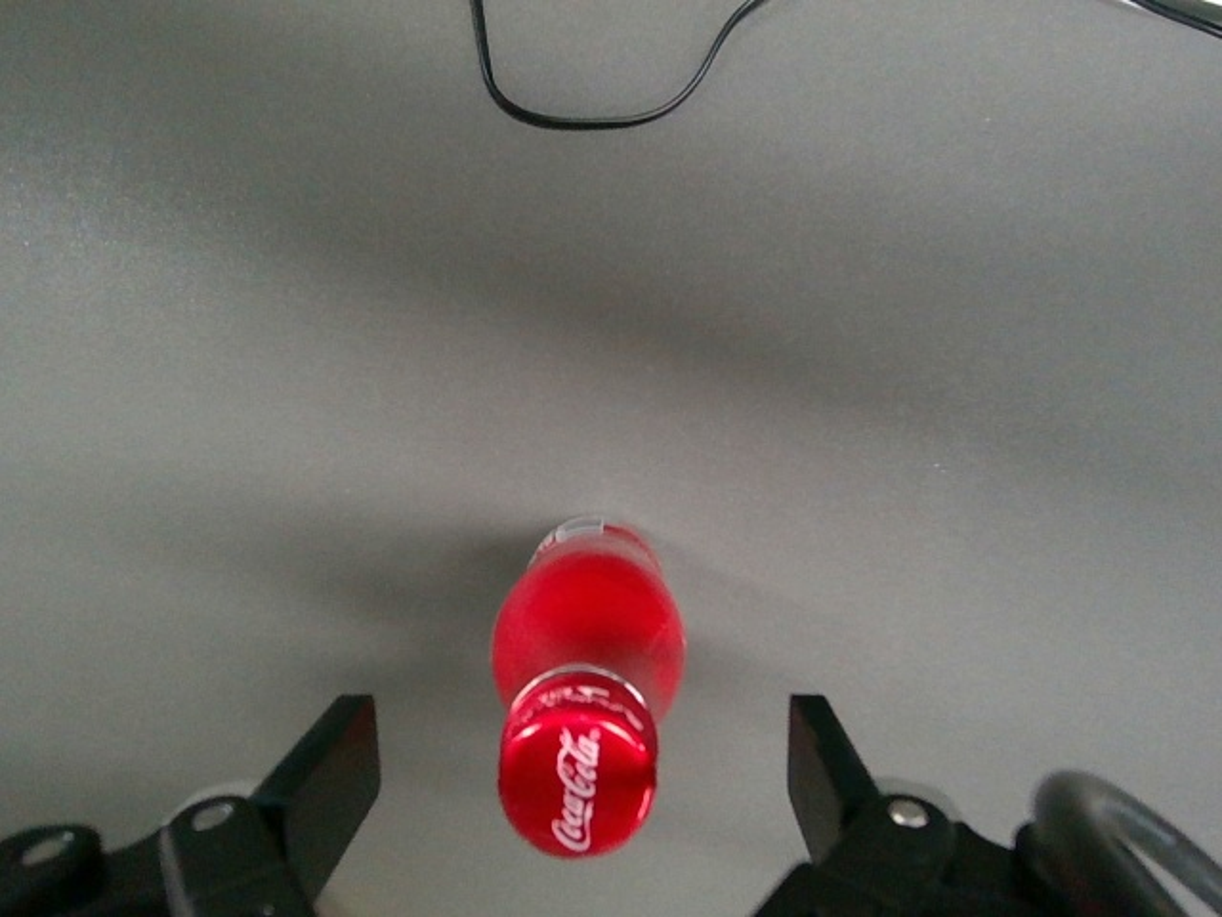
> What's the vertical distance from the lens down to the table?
30.6 cm.
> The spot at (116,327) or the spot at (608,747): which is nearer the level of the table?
The spot at (116,327).
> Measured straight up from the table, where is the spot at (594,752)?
18.3 cm.
